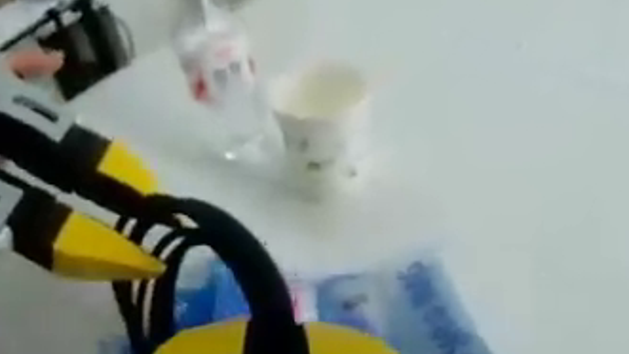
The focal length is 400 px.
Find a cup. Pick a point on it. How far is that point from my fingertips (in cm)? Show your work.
Where the fingertips would meet: at (305, 312), depth ≈ 12.8 cm
Cup: at (322, 101), depth ≈ 28.6 cm
Ahead = object depth - fingertip depth = 28.6 - 12.8 = 15.8 cm
Right of the fingertips ≈ 2.5 cm
Down from the fingertips ≈ -8.8 cm
Distance = √(ahead² + right² + down²) = √(15.8² + 2.5² + (-8.8)²) = 18.3 cm
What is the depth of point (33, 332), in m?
0.252
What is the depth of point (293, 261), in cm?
26.5
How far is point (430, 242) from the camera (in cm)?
24.9
